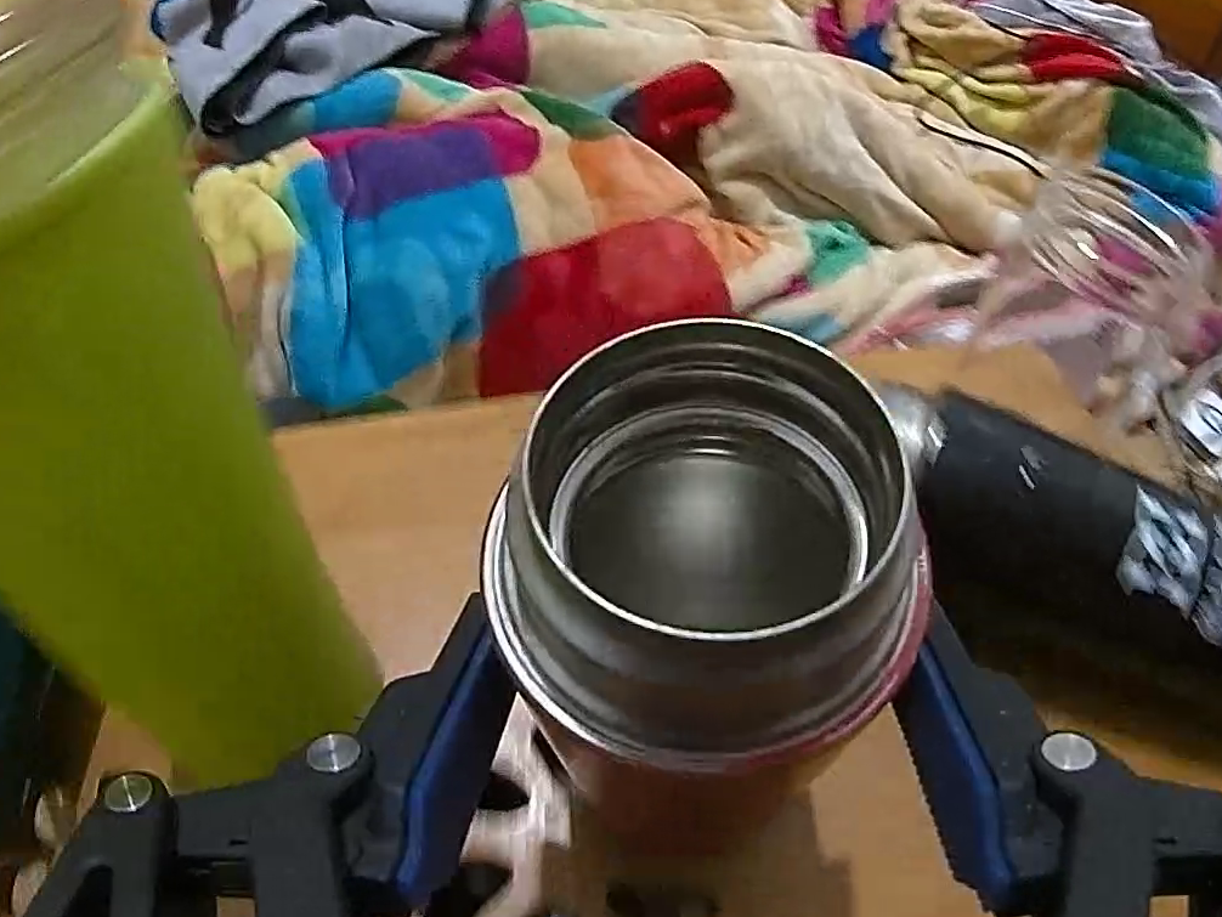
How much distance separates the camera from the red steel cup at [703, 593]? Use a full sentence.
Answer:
The z-distance from the camera to the red steel cup at [703, 593] is 119 mm.
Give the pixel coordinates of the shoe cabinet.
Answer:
I can't find the shoe cabinet in this picture.
